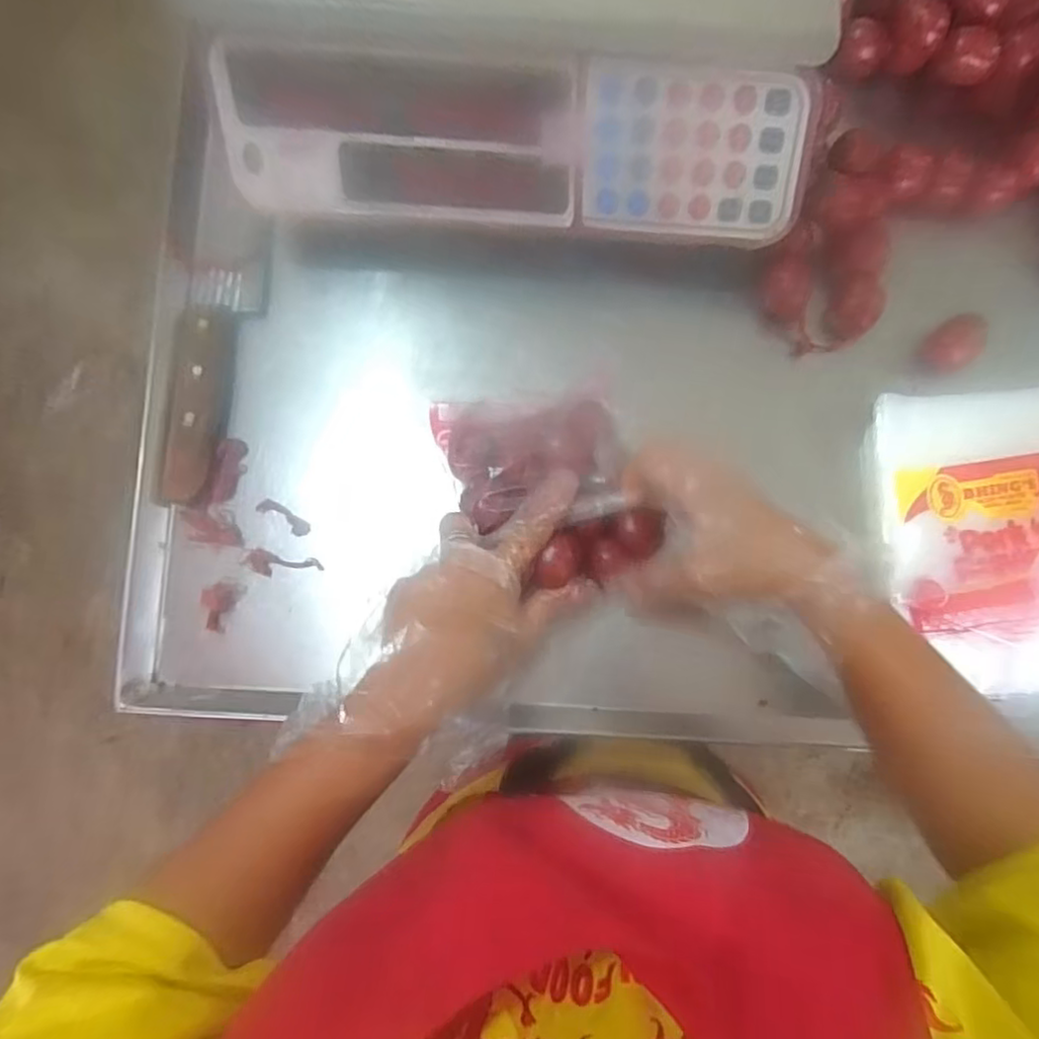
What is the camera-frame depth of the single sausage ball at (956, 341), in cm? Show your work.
Edge pixels: (921, 370), (986, 320)
Real span across the line of sight ≈ 5.6 cm
Span in pixels = √((986 - 921)² + (370 - 320)²) = 82 px
Focal length ≈ 650 px
Depth = focal length · real span / span in pixels = 650 · 5.6 / 82 = 44.4 cm
